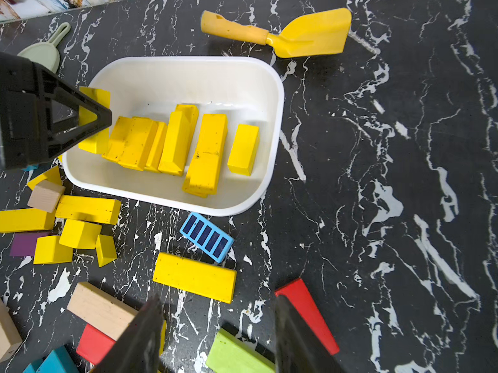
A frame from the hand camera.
by how far is the white tub seen at (235, 87) above or below the gripper axis in the wrist cam image
Use a full sentence.
Answer:
In end-effector coordinates, the vertical delta from the gripper's pointing axis to the white tub seen at (235, 87) is 67 mm up.
Estimate how far the long yellow bar seen at (207, 280) sits to the left or right of the gripper tips. Use a full sentence.
Answer:
Compared with the fingertips, the long yellow bar seen at (207, 280) sits off to the side by 13 mm to the left.
Left of the end effector or right of it, where's the yellow cube seen at (245, 144)? Use a full sentence.
Answer:
With respect to the fingers, the yellow cube seen at (245, 144) is located on the right.
What distance along the pointing axis separates the jaws from the yellow toy shovel seen at (316, 33)? Use a full sentence.
Answer:
Moving straight along its axis, the tool tip reaches the level of the yellow toy shovel seen at (316, 33) after 274 mm.
what sideways move puts the gripper in line with the purple block seen at (25, 239)? Use a full sentence.
Answer:
To be in line with the purple block seen at (25, 239), the fingertips should slide 268 mm to the left.
Before grasping the yellow toy shovel seen at (316, 33), should you move the gripper right?
Answer:
yes
